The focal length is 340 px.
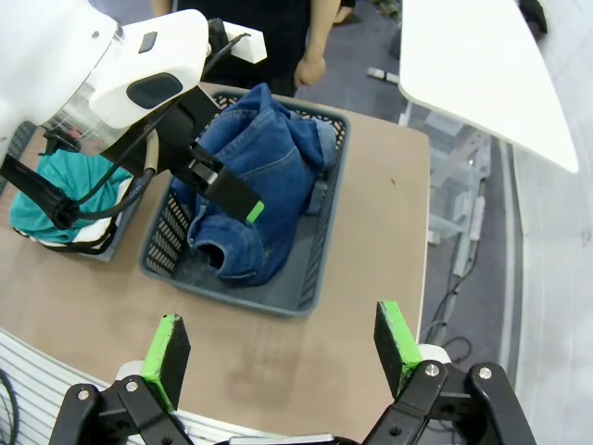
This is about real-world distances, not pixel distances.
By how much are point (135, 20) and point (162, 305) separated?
2508mm

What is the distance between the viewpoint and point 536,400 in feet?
3.550

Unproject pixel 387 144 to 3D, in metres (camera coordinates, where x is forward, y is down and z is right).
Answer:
(0.634, -0.168, 0.180)

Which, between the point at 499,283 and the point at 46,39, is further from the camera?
the point at 499,283

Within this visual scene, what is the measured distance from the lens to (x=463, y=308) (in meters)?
1.467

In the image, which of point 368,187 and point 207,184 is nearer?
point 207,184

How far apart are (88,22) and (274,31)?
0.625 meters

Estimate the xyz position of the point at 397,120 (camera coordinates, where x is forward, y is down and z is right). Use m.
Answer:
(1.806, -0.628, 0.582)

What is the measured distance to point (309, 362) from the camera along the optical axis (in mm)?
475

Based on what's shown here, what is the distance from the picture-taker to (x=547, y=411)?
983 mm

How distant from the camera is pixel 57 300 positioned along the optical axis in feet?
1.513

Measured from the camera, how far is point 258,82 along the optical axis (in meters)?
0.831

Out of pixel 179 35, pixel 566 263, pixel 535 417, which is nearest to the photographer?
pixel 179 35

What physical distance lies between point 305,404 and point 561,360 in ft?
4.198

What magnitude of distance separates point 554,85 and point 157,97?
2.115 meters

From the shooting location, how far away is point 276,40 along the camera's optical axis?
2.297ft

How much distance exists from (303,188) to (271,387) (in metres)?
0.294

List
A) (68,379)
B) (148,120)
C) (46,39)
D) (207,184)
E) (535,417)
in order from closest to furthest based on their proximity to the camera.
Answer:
(46,39) → (148,120) → (207,184) → (68,379) → (535,417)

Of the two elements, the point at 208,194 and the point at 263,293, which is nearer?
the point at 208,194

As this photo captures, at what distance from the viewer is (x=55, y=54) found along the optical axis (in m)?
0.133

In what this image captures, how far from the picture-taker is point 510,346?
1363 mm

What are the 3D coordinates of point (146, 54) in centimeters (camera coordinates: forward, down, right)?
(16.7, -10.4, -8.8)

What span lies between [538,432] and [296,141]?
1.515m
